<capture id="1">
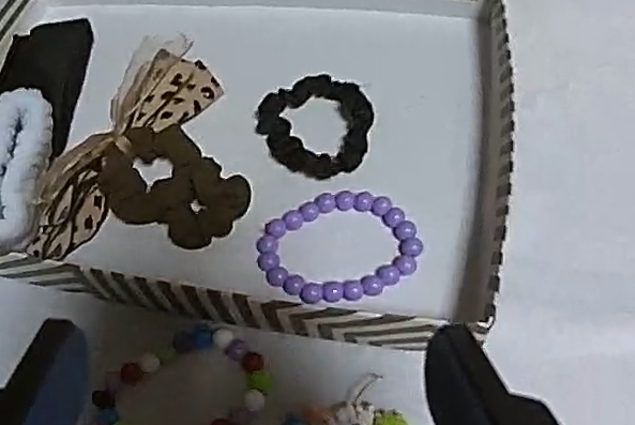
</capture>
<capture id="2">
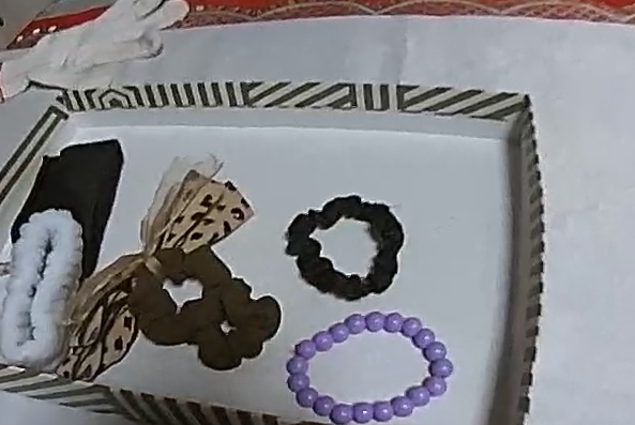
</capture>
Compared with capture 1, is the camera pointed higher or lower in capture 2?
higher
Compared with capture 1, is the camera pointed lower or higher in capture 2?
higher
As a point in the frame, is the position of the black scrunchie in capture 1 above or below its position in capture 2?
above
